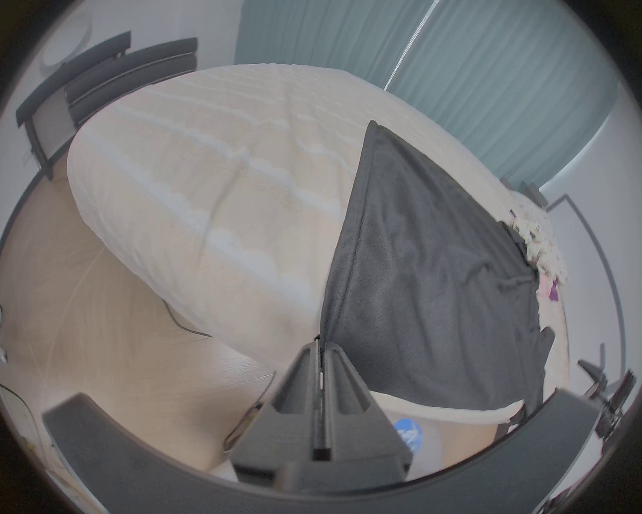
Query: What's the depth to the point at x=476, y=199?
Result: about 326 mm
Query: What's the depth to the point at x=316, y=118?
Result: about 231 mm
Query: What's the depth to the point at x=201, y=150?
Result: about 137 mm
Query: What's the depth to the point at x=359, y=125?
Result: about 269 mm
